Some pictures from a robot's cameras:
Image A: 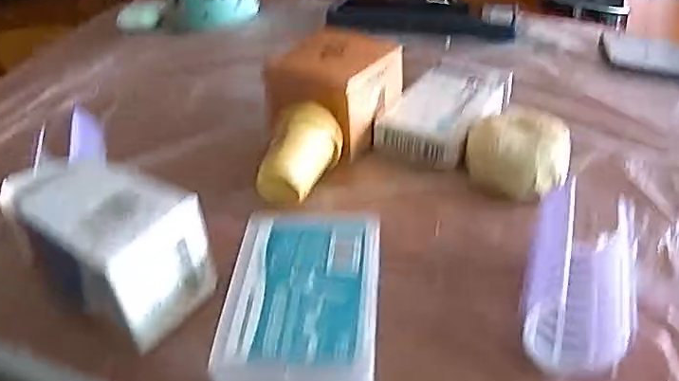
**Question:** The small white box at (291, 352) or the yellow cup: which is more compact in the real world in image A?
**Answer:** The yellow cup

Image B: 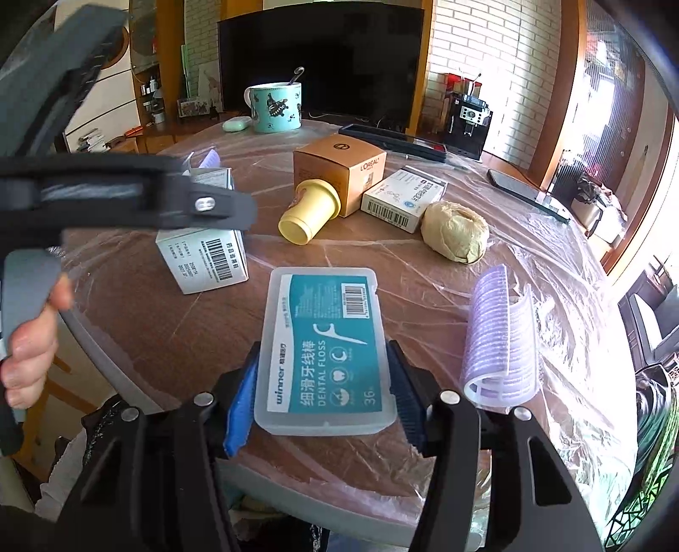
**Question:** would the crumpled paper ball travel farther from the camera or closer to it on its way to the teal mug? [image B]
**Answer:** Farther

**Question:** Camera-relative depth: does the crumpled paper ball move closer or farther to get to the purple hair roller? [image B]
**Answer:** Closer

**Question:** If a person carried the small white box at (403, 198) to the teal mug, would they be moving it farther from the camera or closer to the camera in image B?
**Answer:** Farther

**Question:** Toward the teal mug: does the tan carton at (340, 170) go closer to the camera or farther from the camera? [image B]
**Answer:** Farther

